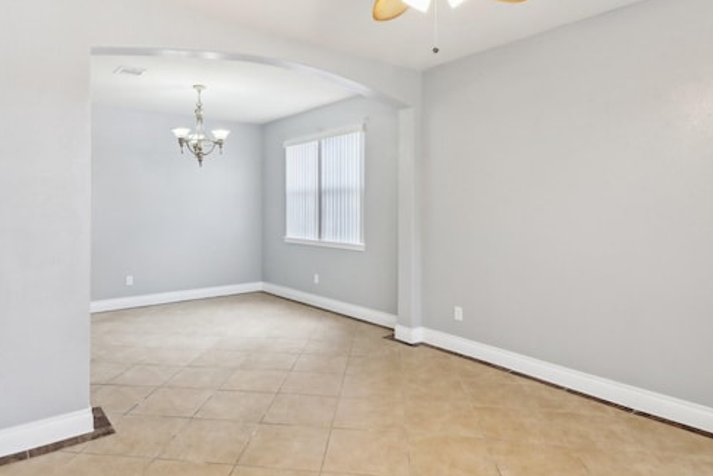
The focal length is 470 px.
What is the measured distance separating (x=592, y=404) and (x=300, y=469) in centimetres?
202

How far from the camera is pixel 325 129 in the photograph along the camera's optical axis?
19.3 ft

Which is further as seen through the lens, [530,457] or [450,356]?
[450,356]

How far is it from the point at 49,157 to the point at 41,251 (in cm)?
51

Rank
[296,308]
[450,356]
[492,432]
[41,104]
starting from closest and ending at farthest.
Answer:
[41,104], [492,432], [450,356], [296,308]

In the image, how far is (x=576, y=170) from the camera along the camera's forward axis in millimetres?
3440

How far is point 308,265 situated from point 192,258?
1.63 m

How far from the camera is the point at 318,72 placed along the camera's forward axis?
145 inches

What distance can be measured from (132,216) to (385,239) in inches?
128

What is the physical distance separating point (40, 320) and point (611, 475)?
302cm

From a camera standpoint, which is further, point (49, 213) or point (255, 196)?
point (255, 196)

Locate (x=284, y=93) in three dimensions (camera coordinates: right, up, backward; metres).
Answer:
(-0.81, 1.62, -5.16)

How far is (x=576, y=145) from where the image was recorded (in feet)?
11.3

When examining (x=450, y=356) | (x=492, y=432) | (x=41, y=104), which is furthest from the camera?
(x=450, y=356)

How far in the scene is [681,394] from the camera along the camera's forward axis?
120 inches

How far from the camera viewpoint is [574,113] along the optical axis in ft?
11.2

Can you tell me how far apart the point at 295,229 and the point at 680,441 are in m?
4.72

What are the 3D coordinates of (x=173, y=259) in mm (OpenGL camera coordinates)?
(-2477, -294, -6227)

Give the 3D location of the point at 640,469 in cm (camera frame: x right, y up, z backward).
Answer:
(139, -114, -251)

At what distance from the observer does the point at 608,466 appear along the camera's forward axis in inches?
99.4

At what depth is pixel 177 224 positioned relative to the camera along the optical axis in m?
6.26

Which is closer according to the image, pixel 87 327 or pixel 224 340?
pixel 87 327

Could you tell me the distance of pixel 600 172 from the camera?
331cm
